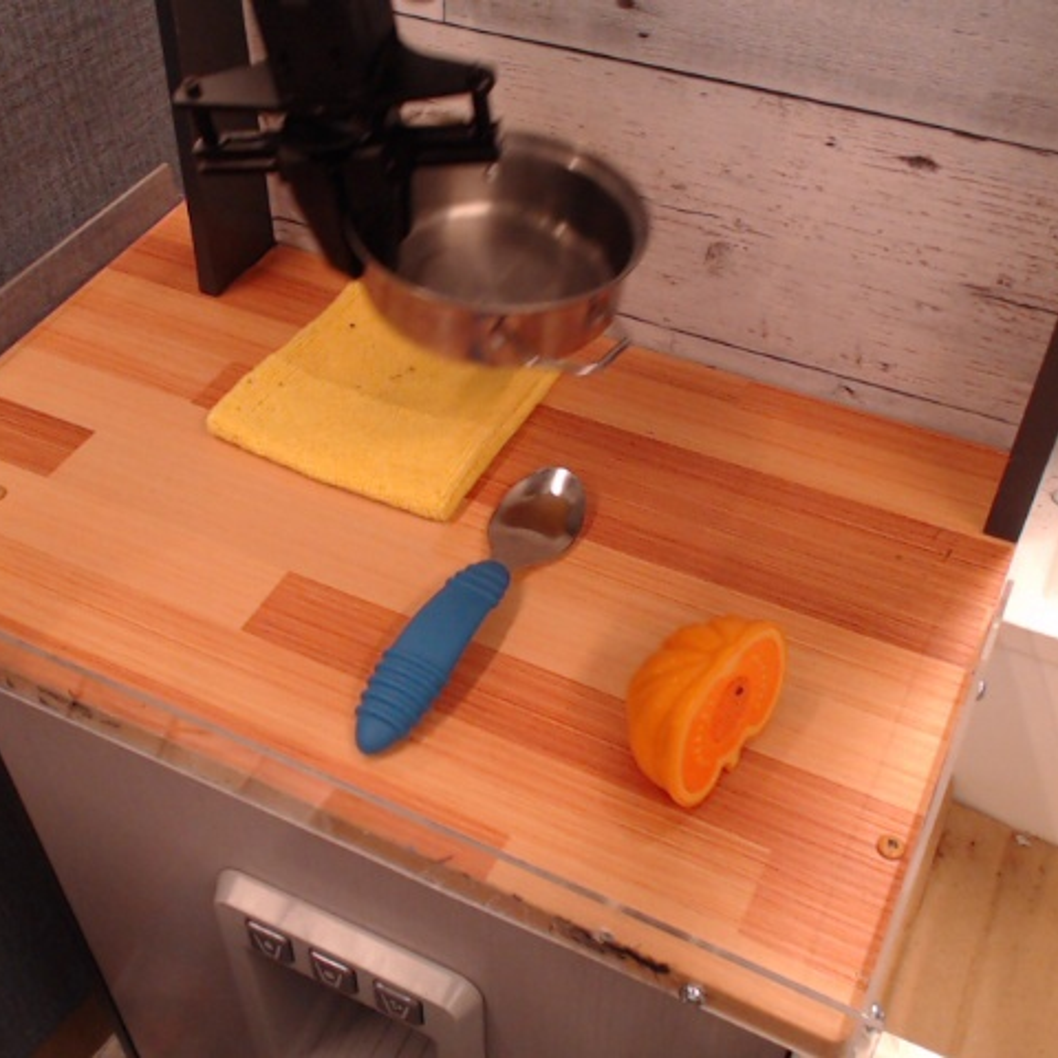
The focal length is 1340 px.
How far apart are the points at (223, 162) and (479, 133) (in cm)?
8.7
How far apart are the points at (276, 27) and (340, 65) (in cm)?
2.1
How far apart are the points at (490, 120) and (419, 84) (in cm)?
2.6
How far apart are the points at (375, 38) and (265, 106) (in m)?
0.040
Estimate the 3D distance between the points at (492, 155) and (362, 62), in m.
0.049
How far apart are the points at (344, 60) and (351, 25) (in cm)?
1.0
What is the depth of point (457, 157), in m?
0.424
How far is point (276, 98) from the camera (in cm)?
41.7
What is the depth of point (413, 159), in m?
0.428
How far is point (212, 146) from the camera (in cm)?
43.9
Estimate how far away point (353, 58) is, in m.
0.398
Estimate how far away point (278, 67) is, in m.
0.403
